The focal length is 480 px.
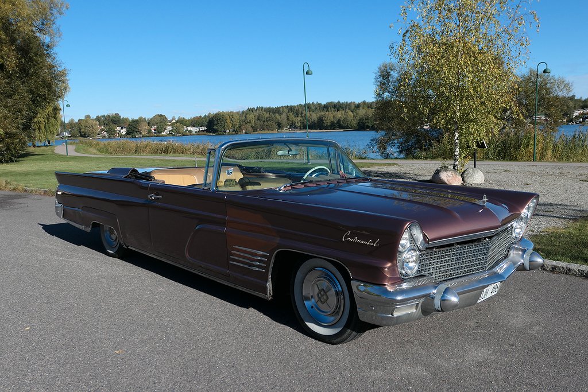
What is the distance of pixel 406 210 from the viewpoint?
3322 millimetres

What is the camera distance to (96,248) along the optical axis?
21.0ft

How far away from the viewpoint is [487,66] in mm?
11625

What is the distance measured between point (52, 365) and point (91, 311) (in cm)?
100

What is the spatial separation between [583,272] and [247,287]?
3.39 metres

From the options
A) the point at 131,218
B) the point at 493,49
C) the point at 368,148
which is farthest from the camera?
the point at 368,148

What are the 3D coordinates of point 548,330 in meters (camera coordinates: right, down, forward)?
(1.88, 1.00, 3.54)

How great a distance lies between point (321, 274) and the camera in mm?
3371

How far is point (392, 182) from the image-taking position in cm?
470

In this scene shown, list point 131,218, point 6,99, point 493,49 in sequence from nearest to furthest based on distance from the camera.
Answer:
point 131,218 < point 493,49 < point 6,99

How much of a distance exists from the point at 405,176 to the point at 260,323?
41.5 feet

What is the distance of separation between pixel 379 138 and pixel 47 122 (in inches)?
945

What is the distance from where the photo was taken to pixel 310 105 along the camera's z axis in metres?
76.8

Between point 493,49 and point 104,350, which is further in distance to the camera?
point 493,49

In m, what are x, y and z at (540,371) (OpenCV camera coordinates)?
(1.51, 1.07, 2.93)

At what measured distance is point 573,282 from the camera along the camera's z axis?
4617 mm

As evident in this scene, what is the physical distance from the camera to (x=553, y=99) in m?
36.5

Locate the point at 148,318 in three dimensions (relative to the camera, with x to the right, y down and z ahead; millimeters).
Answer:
(-1205, 1013, 3969)

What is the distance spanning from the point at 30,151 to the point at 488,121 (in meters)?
36.1

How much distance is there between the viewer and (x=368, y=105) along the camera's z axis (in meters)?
69.8

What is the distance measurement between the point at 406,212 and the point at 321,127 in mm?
53545

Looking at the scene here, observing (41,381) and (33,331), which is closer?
(41,381)
